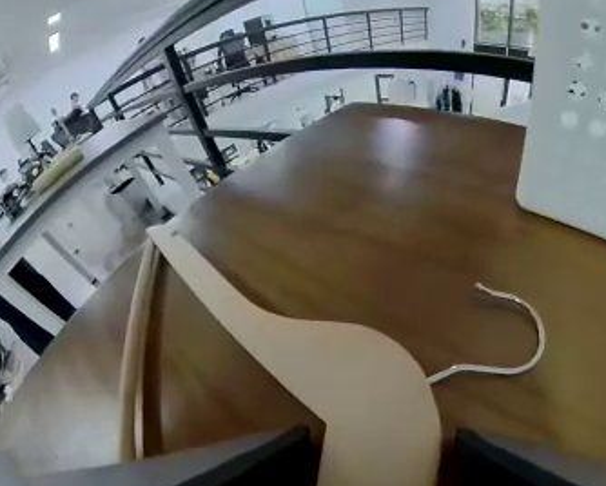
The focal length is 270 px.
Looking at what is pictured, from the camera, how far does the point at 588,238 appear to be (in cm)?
11.9

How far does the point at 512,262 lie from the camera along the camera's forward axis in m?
0.133

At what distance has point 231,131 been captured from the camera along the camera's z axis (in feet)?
3.157

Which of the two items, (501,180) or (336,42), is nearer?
(501,180)

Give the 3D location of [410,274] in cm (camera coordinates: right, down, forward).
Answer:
(6.5, 1.8, 15.7)

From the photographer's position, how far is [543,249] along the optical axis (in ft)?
0.425

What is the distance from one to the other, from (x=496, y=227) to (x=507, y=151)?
107mm

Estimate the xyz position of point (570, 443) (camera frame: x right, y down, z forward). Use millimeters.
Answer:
(116, 89, 64)

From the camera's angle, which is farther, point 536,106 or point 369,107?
point 369,107

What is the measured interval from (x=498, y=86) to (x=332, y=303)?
8.281m

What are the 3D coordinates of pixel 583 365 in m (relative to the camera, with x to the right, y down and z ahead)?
(0.131, 0.055, 0.078)

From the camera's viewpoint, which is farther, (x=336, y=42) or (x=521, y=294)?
(x=336, y=42)

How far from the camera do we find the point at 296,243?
0.216m

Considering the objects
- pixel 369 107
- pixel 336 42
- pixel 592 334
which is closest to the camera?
pixel 592 334

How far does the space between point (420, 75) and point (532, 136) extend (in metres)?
8.517

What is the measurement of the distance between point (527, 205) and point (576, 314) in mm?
86

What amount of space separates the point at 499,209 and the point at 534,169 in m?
0.039

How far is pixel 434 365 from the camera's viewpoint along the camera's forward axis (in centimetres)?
11.5

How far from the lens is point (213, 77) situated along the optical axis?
0.853m

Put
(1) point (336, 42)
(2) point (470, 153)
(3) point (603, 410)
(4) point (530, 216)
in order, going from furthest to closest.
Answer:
(1) point (336, 42) > (2) point (470, 153) > (4) point (530, 216) > (3) point (603, 410)

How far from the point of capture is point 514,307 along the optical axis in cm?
11.5

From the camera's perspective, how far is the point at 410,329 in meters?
0.133

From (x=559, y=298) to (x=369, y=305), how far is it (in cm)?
11.2
